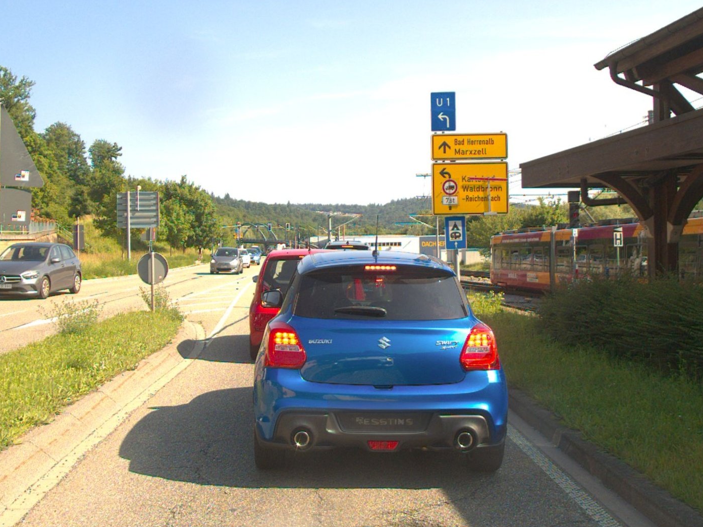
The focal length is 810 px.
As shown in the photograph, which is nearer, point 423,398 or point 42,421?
point 423,398

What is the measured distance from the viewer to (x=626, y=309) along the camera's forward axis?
32.0ft

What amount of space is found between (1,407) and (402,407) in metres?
3.40

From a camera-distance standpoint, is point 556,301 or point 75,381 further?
point 556,301

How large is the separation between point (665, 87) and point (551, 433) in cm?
830

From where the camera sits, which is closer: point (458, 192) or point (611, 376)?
point (611, 376)

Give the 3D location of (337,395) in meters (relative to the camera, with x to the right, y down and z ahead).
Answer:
(-0.09, 0.80, 5.18)

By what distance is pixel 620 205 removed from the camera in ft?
45.0

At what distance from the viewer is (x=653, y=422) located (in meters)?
6.56

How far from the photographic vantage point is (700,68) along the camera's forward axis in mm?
12340

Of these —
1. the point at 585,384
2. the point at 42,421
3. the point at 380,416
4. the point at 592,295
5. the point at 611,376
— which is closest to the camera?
the point at 380,416

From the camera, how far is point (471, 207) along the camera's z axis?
63.5ft

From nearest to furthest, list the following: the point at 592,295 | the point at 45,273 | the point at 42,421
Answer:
1. the point at 42,421
2. the point at 592,295
3. the point at 45,273

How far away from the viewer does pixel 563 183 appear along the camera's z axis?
15.0 m

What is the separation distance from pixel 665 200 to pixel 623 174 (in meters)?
0.76

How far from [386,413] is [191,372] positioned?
5.24 metres

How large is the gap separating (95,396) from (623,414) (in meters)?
4.66

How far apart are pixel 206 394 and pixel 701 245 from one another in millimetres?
26700

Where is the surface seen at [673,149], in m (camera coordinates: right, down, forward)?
(3.85, -1.31, 9.93)

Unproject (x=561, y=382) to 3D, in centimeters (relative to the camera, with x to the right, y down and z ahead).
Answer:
(198, 107, 783)

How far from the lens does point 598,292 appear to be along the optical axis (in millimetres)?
11232

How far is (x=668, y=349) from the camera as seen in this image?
9.15 meters

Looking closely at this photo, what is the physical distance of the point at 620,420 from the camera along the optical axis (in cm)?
663
